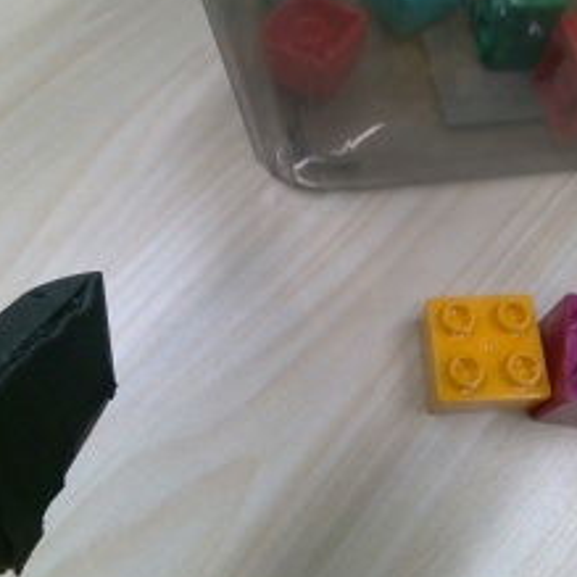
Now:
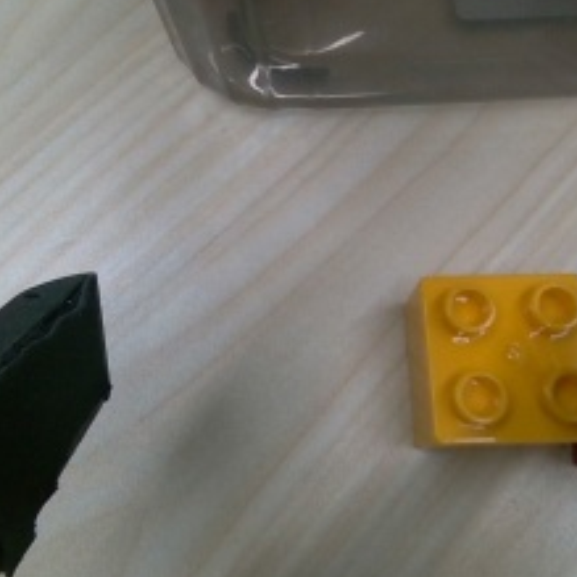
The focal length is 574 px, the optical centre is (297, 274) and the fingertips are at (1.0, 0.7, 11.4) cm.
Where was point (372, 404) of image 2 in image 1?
[401, 386]
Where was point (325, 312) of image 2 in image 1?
[366, 327]
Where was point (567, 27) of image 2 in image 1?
[522, 128]
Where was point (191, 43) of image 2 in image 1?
[266, 145]
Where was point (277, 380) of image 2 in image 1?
[337, 373]
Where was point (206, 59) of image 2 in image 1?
[275, 157]
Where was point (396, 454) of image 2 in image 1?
[418, 418]
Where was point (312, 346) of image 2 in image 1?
[359, 350]
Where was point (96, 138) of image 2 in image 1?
[202, 217]
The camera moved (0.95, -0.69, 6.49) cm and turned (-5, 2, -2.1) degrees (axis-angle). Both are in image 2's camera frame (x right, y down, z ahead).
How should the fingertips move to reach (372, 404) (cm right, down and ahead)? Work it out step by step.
In image 1: (401, 386)
Lens distortion: small
Without the rotation = (401, 386) rotated by (5, -2, 2.1) degrees = (376, 338)
Disparity in y = 338 - 404 = -66 px
Pixels from centre = 338 - 274 = 64 px
Depth = (focal length × move down - pixels from centre × move ahead) / disparity = (574 × (-0.69) - 64 × 6.49) / (-66) = (-396.06 - 415.36) / (-66) = -811.42 / (-66) = 12.3 cm
Right of the camera = (x - centre x) × depth / focal length = (372 - 297) × 12.3 / 574 = 1.6 cm
Down from the camera = (y - centre y) × depth / focal length = (404 - 274) × 12.3 / 574 = 2.8 cm
From the fingertips = (right, down, depth) - fingertips = (1.6, 2.8, 12.3) - (1.0, 0.7, 11.4) = (0.6, 2.1, 0.9) cm
Between the fingers? no
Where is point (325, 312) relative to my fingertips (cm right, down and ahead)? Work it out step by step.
In image 1: (366, 327)
Lens distortion: small
Without the rotation = (366, 327) rotated by (5, -2, 2.1) degrees = (344, 279)
Disparity in y = 279 - 312 = -33 px
Pixels from centre = 279 - 274 = 5 px
Depth = (focal length × move down - pixels from centre × move ahead) / disparity = (574 × (-0.69) - 5 × 6.49) / (-33) = (-396.06 - 32.45) / (-33) = -428.51 / (-33) = 13.0 cm
Right of the camera = (x - centre x) × depth / focal length = (325 - 297) × 13.0 / 574 = 0.6 cm
Down from the camera = (y - centre y) × depth / focal length = (312 - 274) × 13.0 / 574 = 0.9 cm
From the fingertips = (right, down, depth) - fingertips = (0.6, 0.9, 13.0) - (1.0, 0.7, 11.4) = (-0.4, 0.2, 1.6) cm
Between the fingers? no
